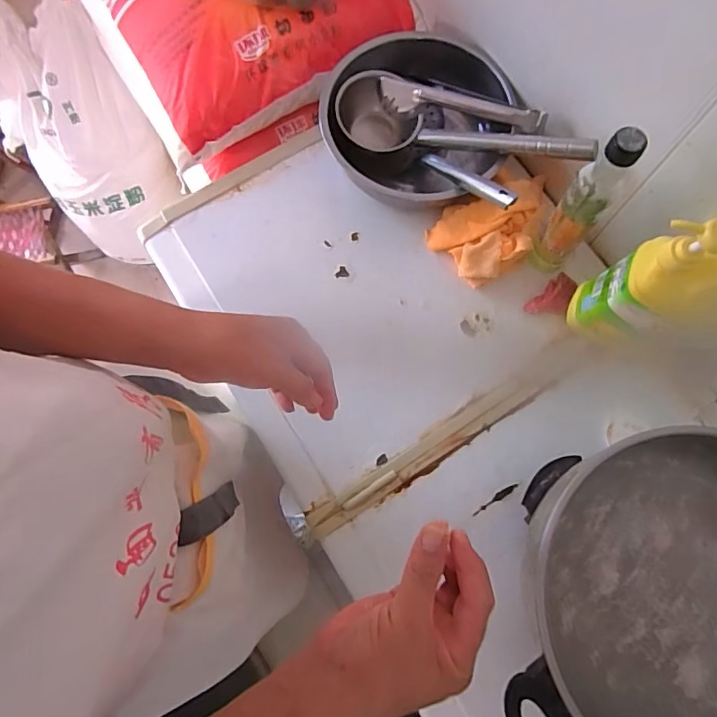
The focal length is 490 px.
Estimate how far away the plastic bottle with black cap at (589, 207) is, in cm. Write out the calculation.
Endpoints: (635, 127), (538, 267)
Real size ≈ 19.9 cm
Size in the image = √((635 - 538)² + (267 - 127)²) = 170 px
Distance from the camera = focal length × real size / size in the image = 490 × 19.9 / 170 = 57.4 cm
